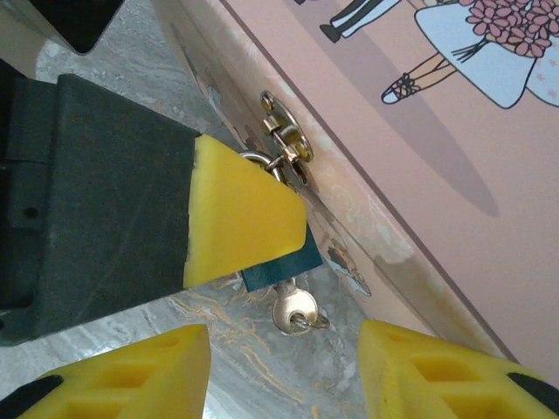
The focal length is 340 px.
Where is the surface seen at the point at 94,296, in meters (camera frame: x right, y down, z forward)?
(-0.038, 0.018, 0.070)

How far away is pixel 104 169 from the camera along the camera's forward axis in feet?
0.236

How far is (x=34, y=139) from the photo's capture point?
7.5cm

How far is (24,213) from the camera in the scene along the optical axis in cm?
7.4

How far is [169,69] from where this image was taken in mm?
222

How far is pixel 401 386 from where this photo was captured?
0.063m

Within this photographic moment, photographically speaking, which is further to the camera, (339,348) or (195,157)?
(339,348)

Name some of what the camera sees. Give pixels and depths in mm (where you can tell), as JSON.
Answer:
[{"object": "padlock", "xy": [281, 264], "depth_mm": 101}, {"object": "key", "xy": [294, 309]}]

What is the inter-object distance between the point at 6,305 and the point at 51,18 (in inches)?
3.26

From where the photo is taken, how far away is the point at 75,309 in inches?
2.72

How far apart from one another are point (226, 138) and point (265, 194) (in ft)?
0.433

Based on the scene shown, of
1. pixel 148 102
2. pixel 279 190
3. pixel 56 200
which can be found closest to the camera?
pixel 56 200

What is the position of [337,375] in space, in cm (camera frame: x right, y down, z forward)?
(3.1, 8.9, 18.2)

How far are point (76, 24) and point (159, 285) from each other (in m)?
0.094

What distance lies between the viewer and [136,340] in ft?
0.649

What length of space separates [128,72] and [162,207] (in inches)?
7.59

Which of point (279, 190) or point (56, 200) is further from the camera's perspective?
point (279, 190)

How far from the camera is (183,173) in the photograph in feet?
0.246
